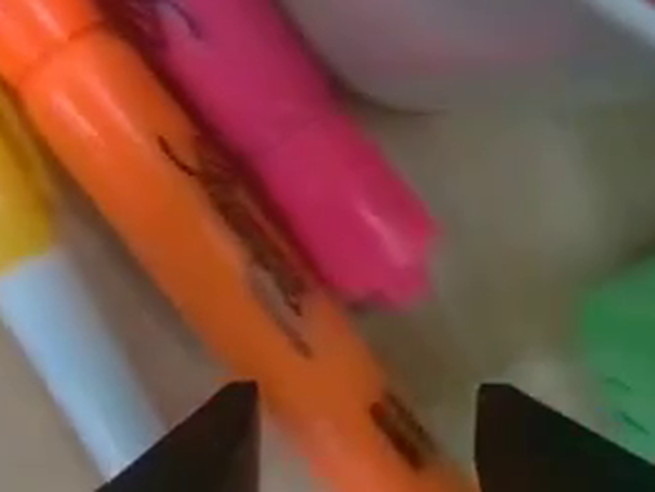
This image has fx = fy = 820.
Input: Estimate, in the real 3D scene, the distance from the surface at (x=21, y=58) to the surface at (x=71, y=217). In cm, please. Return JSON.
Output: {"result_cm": 2.4}
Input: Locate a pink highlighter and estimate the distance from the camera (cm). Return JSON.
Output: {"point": [214, 53], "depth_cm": 10.4}
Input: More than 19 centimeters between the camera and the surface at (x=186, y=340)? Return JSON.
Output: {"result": false}
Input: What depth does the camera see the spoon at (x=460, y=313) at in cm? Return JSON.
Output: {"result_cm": null}
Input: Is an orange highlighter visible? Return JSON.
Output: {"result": true}
